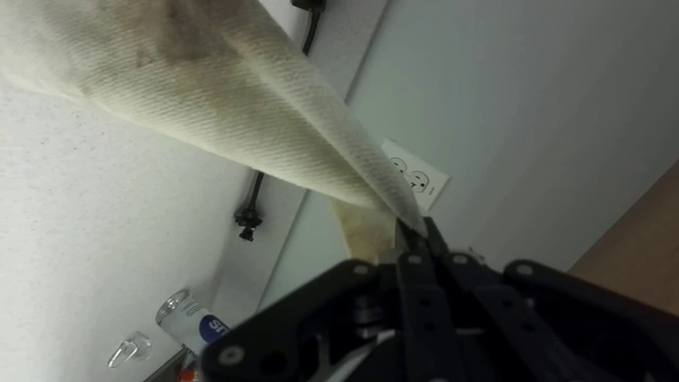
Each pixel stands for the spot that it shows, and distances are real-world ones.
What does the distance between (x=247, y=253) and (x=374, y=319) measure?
74.8cm

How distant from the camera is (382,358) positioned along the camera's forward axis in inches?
3.47

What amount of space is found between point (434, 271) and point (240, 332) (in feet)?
0.197

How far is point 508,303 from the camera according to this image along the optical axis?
9.7cm

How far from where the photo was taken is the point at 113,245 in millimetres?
503

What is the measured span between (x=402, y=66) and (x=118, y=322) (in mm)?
597

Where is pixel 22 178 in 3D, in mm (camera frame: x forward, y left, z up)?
(343, 280, 12)

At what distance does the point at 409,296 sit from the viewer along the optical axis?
3.95 inches

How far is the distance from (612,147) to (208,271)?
736 mm

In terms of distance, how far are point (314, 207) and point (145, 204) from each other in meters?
0.314

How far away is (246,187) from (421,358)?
705 mm

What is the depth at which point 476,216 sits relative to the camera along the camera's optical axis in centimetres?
61.7

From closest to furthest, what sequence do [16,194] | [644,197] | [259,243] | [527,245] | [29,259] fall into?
[16,194] → [29,259] → [644,197] → [527,245] → [259,243]

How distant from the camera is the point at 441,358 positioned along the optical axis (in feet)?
0.250

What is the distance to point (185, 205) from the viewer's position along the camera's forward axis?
602 mm

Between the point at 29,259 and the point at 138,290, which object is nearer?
the point at 29,259

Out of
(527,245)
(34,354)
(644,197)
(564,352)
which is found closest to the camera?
(564,352)

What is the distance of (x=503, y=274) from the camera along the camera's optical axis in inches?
4.80

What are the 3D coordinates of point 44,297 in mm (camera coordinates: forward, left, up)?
(447, 340, -122)

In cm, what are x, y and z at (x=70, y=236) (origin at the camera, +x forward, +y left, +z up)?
(43.0, 29.9, -4.9)

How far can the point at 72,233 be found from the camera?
1.411 feet

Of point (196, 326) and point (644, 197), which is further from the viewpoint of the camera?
point (196, 326)

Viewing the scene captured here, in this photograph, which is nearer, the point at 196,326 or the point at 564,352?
the point at 564,352
